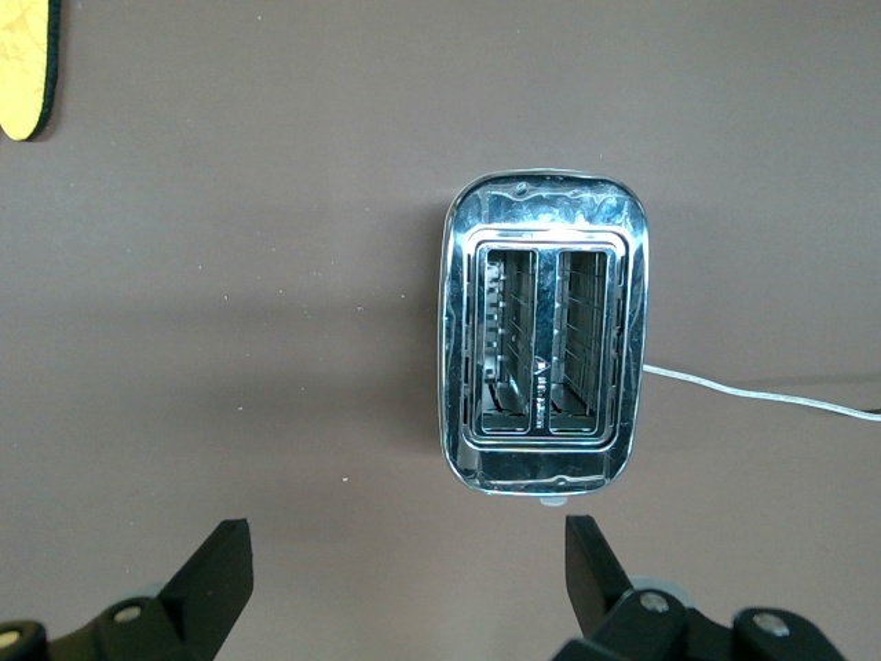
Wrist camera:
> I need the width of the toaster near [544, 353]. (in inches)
6.1 inches
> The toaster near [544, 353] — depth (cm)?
40.0 centimeters
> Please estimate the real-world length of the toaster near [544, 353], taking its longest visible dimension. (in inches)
9.7 inches
